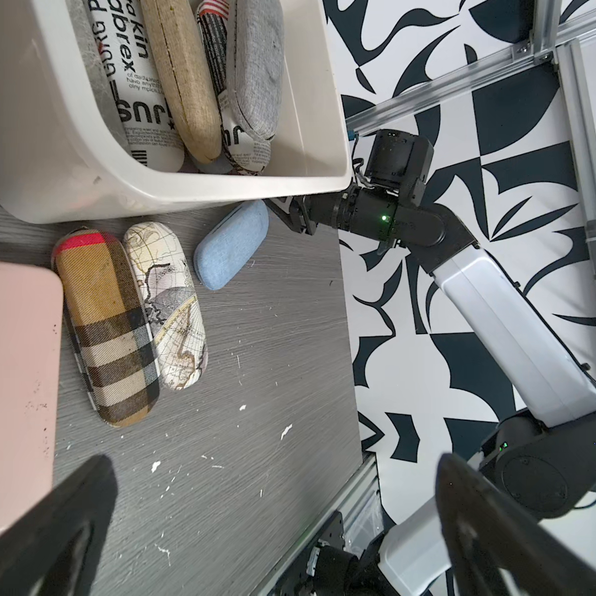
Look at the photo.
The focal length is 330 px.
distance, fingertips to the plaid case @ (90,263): 22.5 centimetres
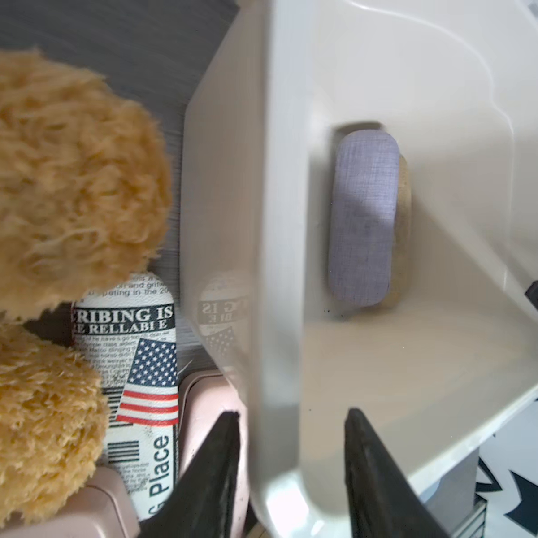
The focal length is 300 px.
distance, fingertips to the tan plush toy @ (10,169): 9.7 centimetres
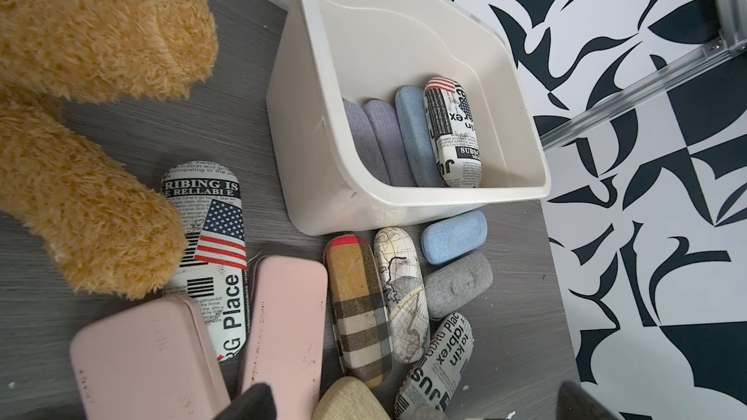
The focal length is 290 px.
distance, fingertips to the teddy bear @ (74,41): 24.8 centimetres
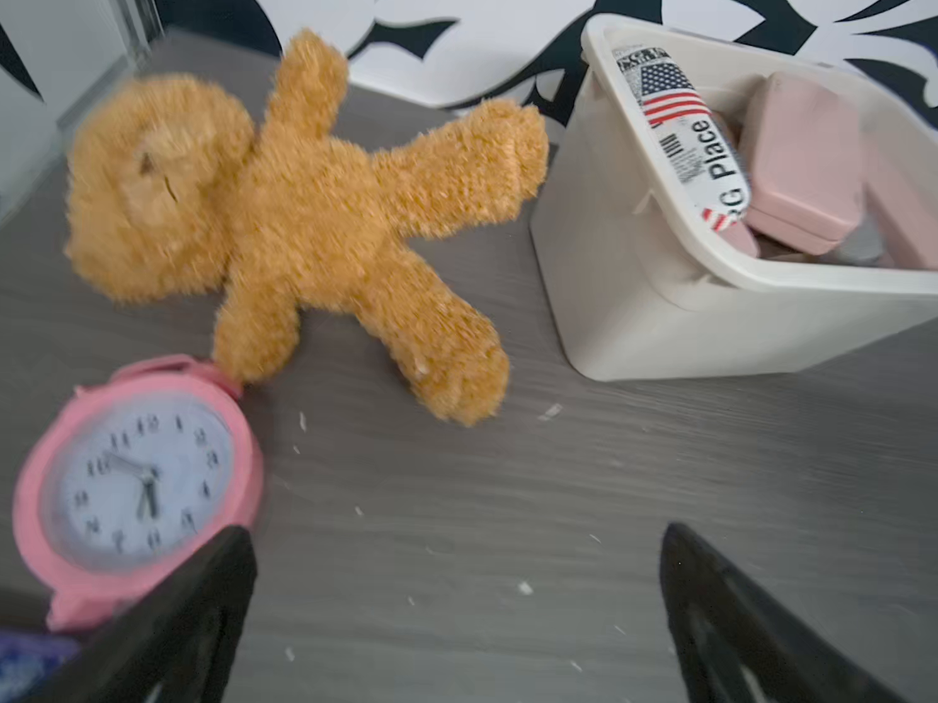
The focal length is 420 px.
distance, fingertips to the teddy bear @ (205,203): 23.5 centimetres
